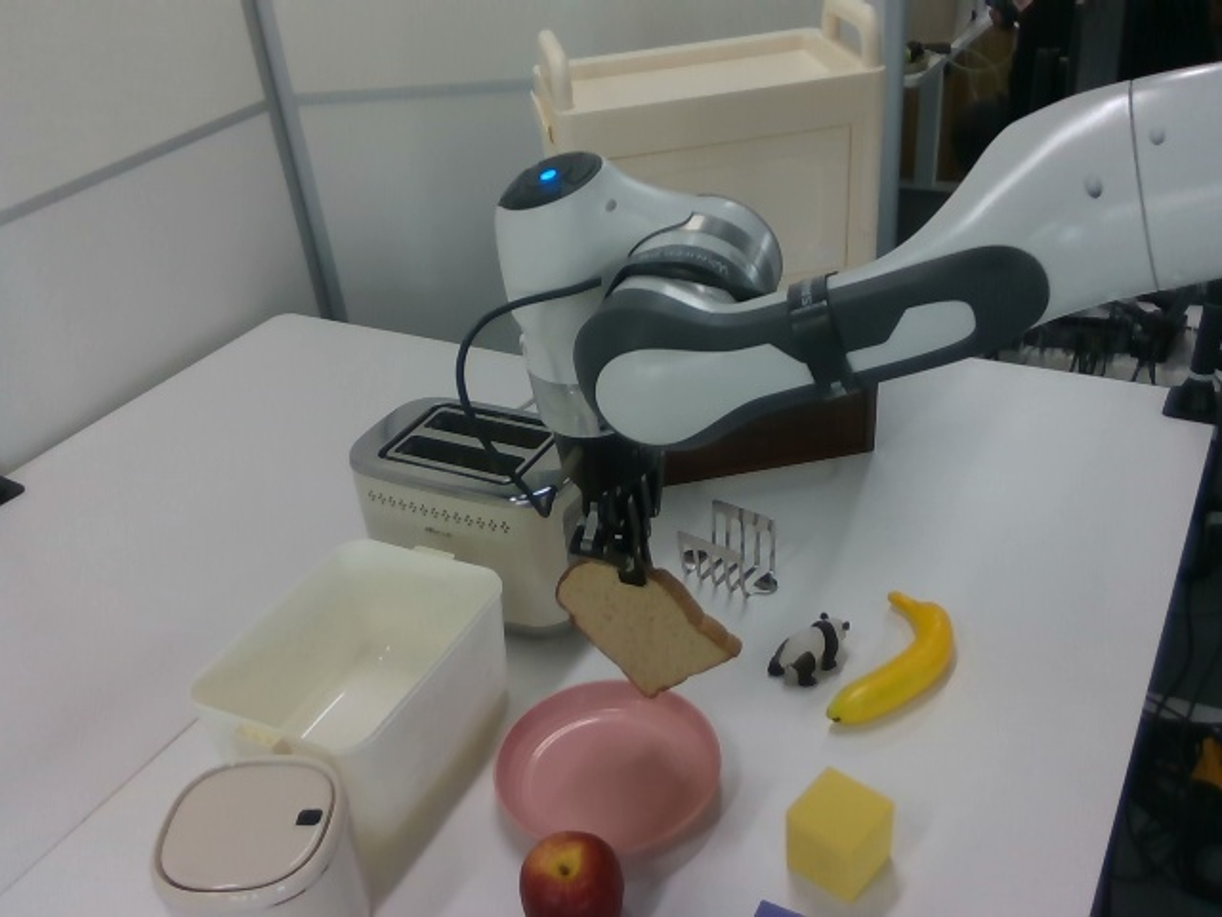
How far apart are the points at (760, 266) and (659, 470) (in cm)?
25.9
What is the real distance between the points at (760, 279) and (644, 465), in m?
0.189
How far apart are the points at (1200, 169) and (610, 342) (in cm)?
30.3
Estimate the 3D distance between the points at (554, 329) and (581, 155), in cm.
10.9
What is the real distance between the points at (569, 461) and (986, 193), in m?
0.355
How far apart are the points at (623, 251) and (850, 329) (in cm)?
17.6
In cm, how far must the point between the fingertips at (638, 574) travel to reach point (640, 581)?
1.3
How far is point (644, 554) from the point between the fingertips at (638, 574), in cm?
2.2
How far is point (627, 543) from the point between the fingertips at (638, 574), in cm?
5.9
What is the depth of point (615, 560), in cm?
87.6
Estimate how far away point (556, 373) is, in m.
0.771
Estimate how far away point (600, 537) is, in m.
0.863
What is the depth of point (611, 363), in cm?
64.3
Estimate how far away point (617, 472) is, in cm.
83.0
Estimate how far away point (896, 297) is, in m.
0.592
